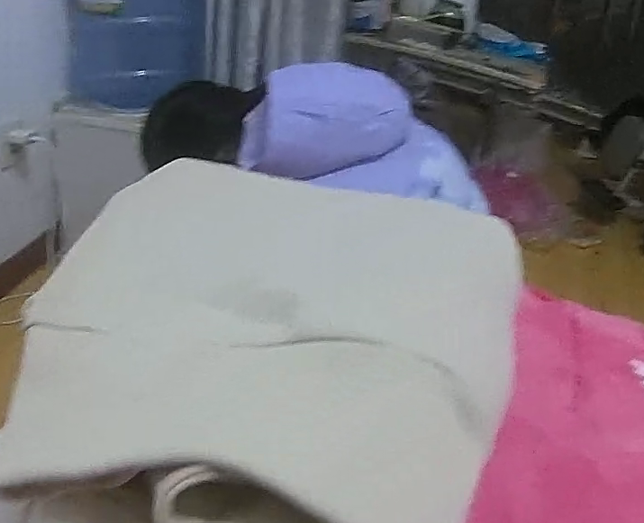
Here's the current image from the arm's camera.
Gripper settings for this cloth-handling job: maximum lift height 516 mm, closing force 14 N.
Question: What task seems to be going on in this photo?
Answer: A large pale cloth or cover seems to be being handled, perhaps to fold or spread it.

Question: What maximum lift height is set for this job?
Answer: 516 mm

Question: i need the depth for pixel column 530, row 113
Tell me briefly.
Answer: Its depth is about 195.6 centimetres.

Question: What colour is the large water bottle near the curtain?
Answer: Blue

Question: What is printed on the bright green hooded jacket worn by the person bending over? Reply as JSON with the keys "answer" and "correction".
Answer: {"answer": null, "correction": "The hooded jacket is light purple, not bright green."}

